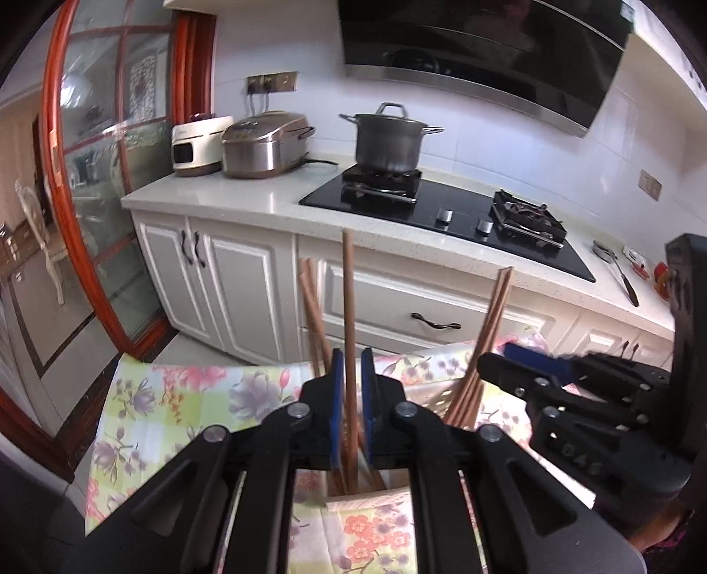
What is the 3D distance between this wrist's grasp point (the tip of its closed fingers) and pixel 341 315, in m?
0.610

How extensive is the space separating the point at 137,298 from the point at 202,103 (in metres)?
1.034

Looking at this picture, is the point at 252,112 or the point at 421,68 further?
the point at 252,112

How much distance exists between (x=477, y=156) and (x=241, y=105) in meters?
1.058

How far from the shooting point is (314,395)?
88 mm

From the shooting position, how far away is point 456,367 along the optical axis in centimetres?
40.3

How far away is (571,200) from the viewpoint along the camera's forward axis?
81.1 cm

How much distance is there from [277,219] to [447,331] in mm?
495

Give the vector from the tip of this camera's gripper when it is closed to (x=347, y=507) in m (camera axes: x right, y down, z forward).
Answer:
(-0.004, 0.179, 0.075)

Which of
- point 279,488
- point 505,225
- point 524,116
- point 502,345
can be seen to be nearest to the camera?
point 279,488

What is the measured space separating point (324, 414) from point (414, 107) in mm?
1068

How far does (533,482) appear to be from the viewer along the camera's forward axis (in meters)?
0.042

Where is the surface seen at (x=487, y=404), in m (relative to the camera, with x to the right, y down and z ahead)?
(0.203, 0.170, 0.347)

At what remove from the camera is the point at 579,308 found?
1.624ft

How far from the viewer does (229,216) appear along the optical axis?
62.0 cm

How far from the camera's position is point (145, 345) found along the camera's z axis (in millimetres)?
1101

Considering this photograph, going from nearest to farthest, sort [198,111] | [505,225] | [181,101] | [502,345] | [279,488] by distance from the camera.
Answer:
[279,488], [502,345], [505,225], [181,101], [198,111]

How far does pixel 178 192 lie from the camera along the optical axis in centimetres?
71.6

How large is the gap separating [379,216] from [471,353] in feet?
1.176

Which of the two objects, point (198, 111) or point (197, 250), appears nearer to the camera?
point (197, 250)

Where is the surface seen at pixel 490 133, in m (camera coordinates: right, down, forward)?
(0.515, -0.585, 0.796)

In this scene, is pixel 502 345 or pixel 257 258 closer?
pixel 502 345

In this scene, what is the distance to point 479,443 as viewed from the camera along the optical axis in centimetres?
5.9

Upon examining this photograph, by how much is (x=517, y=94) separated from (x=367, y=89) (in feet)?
1.809

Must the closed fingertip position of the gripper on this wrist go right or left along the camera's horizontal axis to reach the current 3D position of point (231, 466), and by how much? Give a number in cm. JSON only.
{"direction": "left", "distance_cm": 3.2}

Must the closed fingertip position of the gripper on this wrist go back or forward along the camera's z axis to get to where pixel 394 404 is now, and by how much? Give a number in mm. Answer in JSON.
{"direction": "back", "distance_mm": 49}

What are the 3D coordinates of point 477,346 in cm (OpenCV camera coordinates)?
(10.2, 4.6, 20.4)
